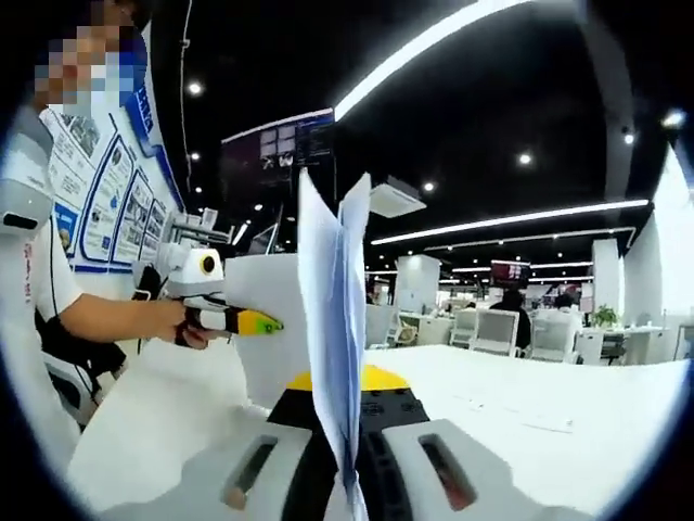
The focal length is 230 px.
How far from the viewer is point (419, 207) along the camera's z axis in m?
3.521

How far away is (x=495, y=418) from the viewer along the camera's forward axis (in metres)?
0.267

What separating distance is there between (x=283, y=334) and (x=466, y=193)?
13.663 feet

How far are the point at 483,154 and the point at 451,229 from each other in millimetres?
2192

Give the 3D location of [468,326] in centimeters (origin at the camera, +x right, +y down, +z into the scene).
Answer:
(191.3, 98.5, 314.0)

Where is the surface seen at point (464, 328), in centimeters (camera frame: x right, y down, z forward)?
(185.9, 102.7, 318.3)

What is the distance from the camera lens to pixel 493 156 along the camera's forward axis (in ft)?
8.108

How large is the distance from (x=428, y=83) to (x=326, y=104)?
1.172 metres

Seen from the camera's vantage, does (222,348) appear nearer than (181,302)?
No

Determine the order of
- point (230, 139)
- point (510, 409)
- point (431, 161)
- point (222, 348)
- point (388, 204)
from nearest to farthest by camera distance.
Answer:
point (510, 409)
point (222, 348)
point (230, 139)
point (431, 161)
point (388, 204)

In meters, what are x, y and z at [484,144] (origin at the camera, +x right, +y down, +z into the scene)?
(1.807, -1.573, 2.322)

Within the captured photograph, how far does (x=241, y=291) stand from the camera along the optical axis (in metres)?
0.258

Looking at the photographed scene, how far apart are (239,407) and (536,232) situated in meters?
6.053

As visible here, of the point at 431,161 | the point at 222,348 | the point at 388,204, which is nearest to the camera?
the point at 222,348

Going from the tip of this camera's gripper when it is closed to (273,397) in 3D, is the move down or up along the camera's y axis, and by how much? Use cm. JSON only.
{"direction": "down", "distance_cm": 12.1}

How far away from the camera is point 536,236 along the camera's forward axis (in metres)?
4.009

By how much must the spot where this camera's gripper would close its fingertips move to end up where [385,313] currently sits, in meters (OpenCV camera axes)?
(0.354, 0.422, 2.021)

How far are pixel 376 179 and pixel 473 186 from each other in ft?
5.535

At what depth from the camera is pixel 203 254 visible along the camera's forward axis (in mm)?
265

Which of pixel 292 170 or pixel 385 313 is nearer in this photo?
pixel 292 170

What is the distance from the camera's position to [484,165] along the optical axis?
2.718 meters

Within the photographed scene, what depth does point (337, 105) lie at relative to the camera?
175.2 centimetres

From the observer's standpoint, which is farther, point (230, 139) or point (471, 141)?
point (471, 141)

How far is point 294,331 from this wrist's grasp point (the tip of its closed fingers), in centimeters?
12.8

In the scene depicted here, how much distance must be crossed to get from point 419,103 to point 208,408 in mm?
2824

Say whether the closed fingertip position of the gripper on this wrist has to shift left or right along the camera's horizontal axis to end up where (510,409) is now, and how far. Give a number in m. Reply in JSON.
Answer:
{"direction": "right", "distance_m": 0.301}

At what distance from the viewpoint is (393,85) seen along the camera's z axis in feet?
5.916
